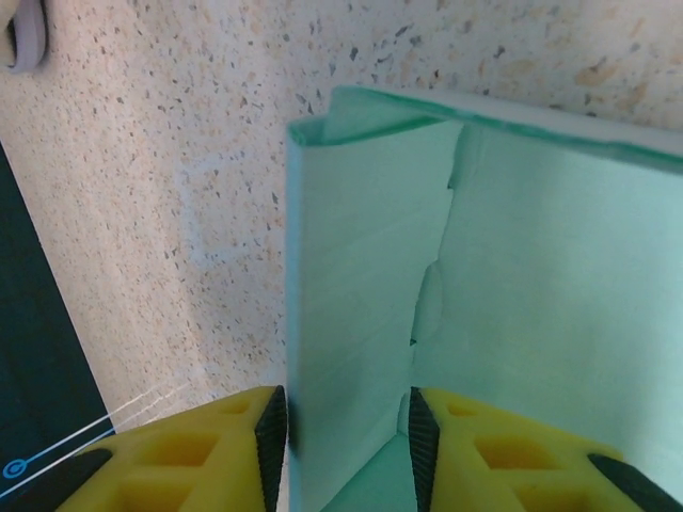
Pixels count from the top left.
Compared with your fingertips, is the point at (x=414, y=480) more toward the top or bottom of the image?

Bottom.

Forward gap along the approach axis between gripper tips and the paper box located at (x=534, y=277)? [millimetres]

8mm.

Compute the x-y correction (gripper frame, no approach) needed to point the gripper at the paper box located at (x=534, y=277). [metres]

0.039m right / 0.030m up.

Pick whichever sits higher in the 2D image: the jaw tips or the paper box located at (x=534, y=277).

The paper box located at (x=534, y=277).

